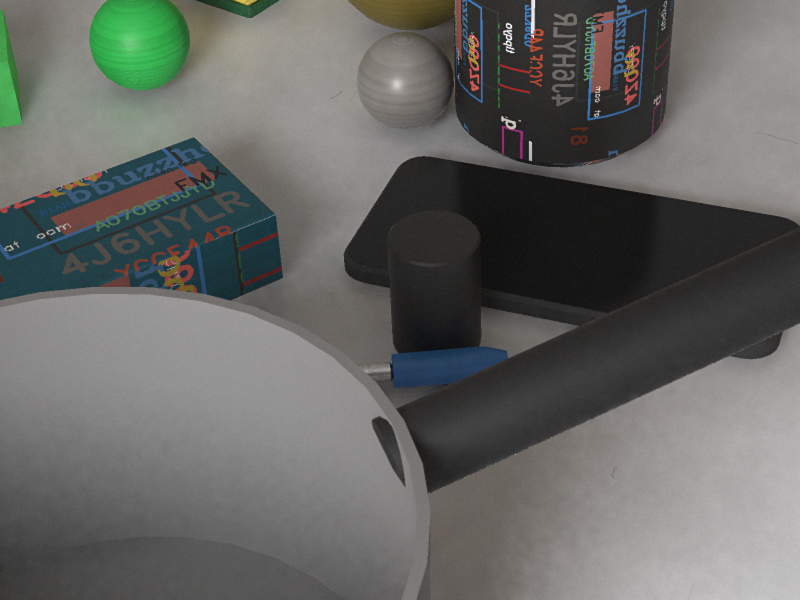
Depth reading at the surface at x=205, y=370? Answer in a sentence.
The surface at x=205, y=370 appears at a camera distance of 41 centimetres.

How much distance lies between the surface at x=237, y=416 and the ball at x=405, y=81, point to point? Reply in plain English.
Straight-line distance, the surface at x=237, y=416 to the ball at x=405, y=81: 22 centimetres.

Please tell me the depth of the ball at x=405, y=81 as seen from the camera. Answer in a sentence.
The distance from the camera to the ball at x=405, y=81 is 60 centimetres.

